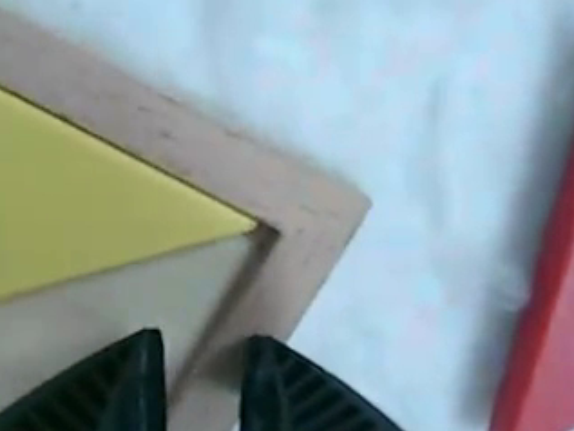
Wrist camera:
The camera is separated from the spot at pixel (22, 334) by 13.1 cm.
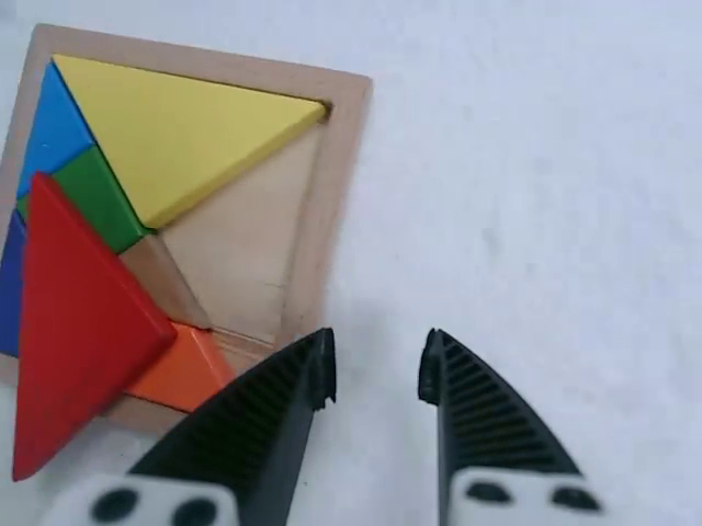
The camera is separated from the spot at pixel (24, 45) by 18.1 cm.
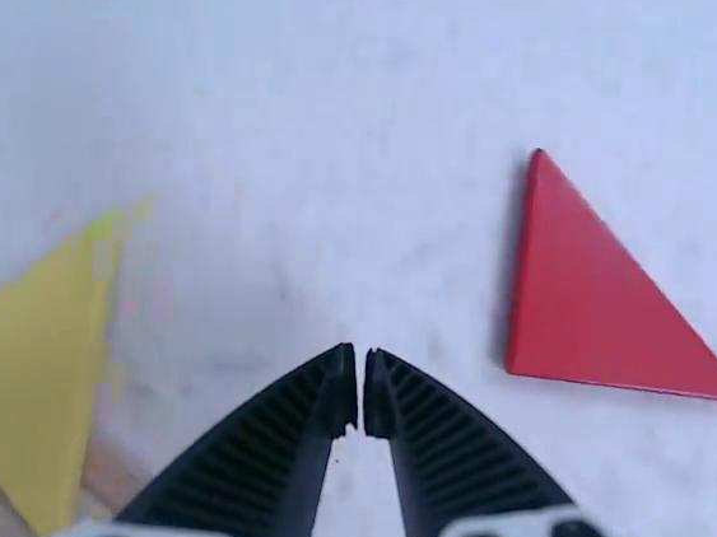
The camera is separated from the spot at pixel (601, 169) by 17.6 cm.
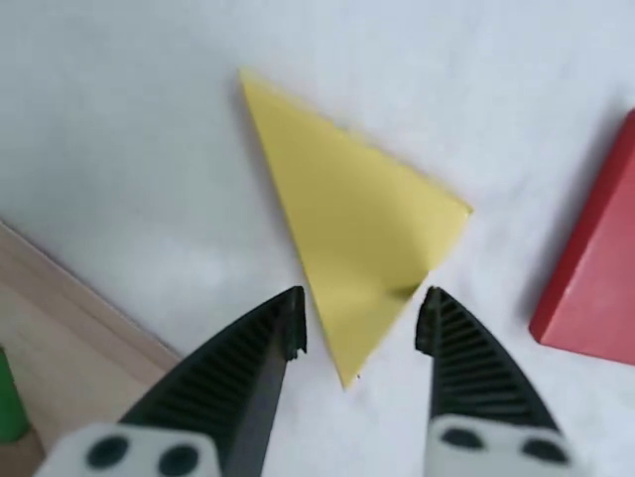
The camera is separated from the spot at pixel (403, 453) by 16.5 cm.
